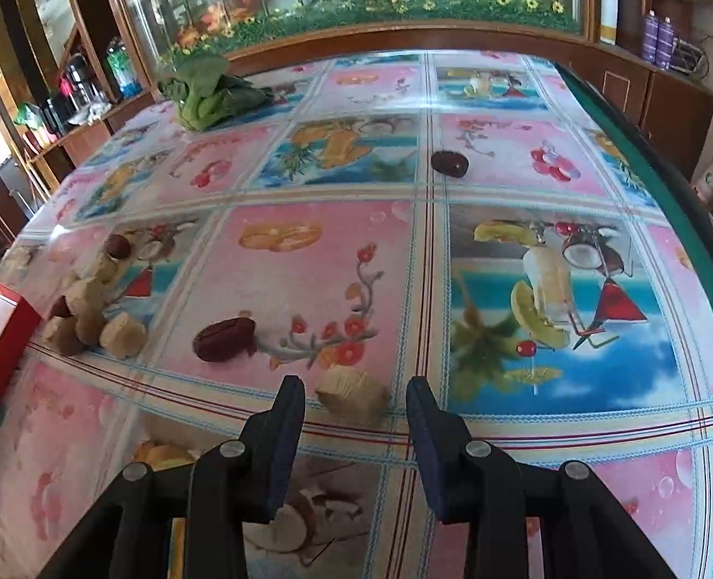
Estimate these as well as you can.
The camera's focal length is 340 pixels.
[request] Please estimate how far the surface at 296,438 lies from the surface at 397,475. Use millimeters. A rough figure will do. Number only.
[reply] 38
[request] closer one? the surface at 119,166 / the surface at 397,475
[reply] surface at 397,475
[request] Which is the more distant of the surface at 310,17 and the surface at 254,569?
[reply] surface at 310,17
